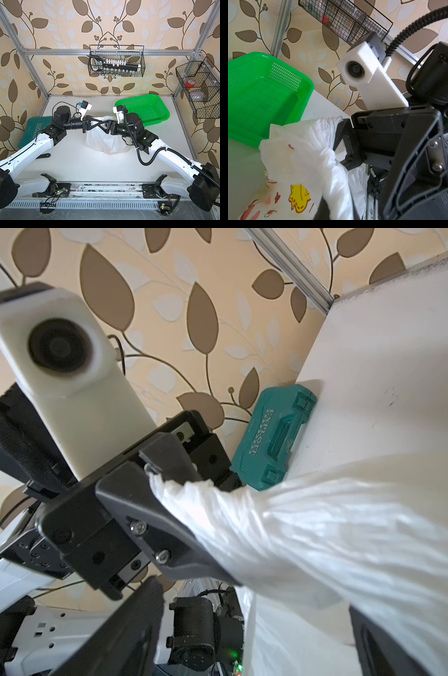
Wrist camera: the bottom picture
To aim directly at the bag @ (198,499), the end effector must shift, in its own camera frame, up.
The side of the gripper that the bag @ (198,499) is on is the left.
